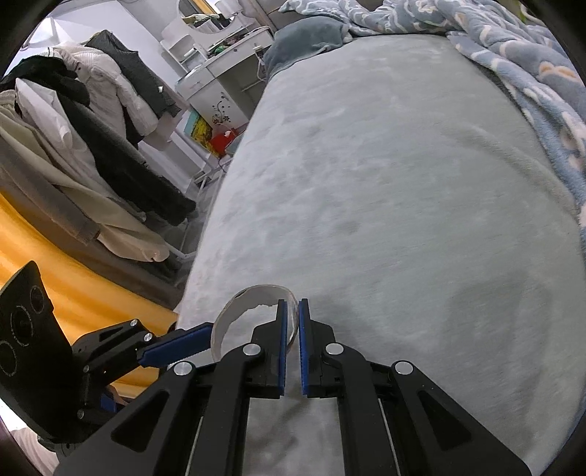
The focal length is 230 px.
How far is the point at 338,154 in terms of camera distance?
223mm

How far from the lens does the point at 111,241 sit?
0.568 m

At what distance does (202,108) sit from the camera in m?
1.338

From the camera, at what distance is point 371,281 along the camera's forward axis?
13.9 cm

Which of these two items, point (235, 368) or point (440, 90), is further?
point (440, 90)

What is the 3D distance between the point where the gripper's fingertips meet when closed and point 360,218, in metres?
0.087

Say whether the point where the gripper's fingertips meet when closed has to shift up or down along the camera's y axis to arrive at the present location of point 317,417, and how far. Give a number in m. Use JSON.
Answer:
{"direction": "down", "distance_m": 0.066}

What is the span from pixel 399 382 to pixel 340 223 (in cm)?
13.3

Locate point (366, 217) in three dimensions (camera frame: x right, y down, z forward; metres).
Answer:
(0.057, -0.023, 0.166)

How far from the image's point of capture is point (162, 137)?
3.149 feet

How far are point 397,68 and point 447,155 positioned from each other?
0.933ft

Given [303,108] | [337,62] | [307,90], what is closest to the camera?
[303,108]

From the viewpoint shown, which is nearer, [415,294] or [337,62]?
[415,294]

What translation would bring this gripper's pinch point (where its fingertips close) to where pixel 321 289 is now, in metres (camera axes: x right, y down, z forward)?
(0.019, -0.007, 0.025)

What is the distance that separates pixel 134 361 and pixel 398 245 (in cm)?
19.7

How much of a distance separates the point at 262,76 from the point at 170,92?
2.854ft

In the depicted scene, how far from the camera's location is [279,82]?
0.521 metres

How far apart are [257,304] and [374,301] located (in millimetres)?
71

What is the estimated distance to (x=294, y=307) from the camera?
0.388 feet

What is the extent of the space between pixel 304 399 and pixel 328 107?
0.359 m

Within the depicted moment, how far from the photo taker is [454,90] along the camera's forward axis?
0.188 metres

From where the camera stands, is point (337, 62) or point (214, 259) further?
point (337, 62)

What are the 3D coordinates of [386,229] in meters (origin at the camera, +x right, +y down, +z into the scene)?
(0.068, -0.012, 0.153)

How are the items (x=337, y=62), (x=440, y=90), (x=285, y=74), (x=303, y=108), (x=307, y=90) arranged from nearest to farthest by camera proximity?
(x=440, y=90) → (x=303, y=108) → (x=307, y=90) → (x=337, y=62) → (x=285, y=74)

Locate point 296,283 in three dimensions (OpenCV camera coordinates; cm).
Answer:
(0.3, 2.8, 16.6)

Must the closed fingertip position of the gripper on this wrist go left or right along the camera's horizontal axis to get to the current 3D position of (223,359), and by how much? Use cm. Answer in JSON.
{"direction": "left", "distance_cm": 2.5}

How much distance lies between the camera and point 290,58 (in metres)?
0.660
